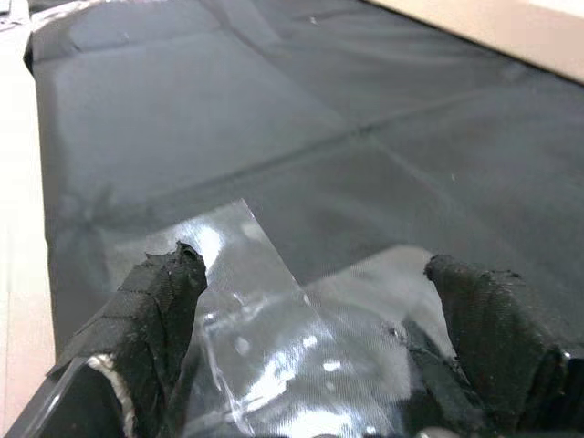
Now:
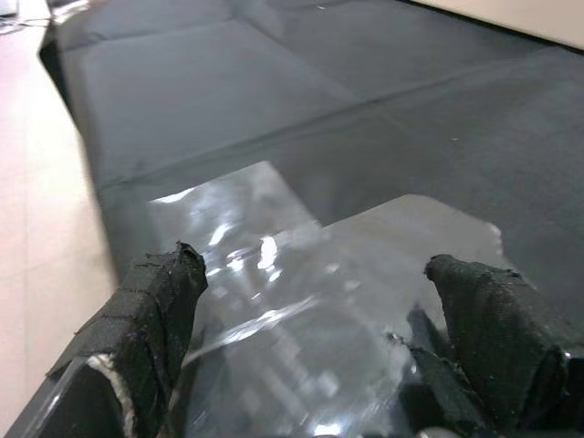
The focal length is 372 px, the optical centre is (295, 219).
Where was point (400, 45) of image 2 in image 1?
[395, 64]
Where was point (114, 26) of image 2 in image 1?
[93, 35]
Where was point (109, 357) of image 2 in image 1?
on the gripper
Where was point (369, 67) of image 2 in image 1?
[361, 89]
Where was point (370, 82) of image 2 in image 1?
[363, 106]
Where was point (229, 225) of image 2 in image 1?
hidden
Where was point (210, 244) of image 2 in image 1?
hidden
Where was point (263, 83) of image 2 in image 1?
[247, 105]
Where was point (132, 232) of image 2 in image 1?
[86, 287]
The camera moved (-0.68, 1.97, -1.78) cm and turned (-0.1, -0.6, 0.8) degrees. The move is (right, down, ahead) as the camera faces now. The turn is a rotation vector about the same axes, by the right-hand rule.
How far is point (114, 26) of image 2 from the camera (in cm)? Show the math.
In image 1: (93, 35)
Lens distortion: small
Corrected for the turn = (93, 35) rotated by (0.1, 0.6, -0.8) degrees = (95, 38)
Disparity in x = 95 − 114 = -19 px
Pixels from centre = 95 − 295 = -200 px
Depth = (focal length × move right − pixels from centre × move ahead) ÷ disparity = (372 × (-0.68) − (-200) × (-1.78)) ÷ (-19) = (-252.96 − 356) ÷ (-19) = -608.96 ÷ (-19) = 32.1 cm
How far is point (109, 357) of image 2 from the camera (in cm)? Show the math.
In image 1: it moves with the camera, so can't triangulate
Depth ≈ 5.9 cm
